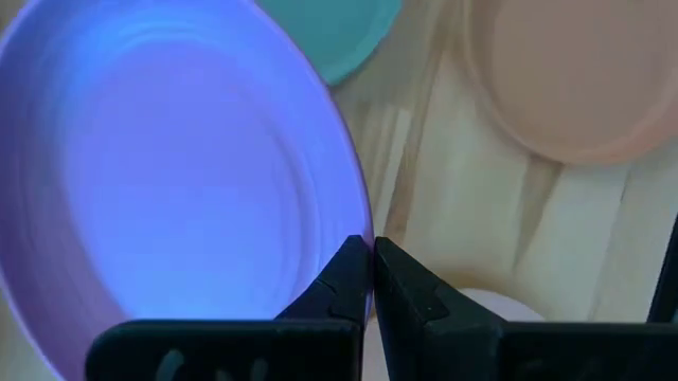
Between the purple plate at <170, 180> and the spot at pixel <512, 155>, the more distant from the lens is the spot at pixel <512, 155>.
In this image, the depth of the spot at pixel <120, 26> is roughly thirteen centimetres.
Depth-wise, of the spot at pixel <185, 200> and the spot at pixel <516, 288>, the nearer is the spot at pixel <185, 200>.
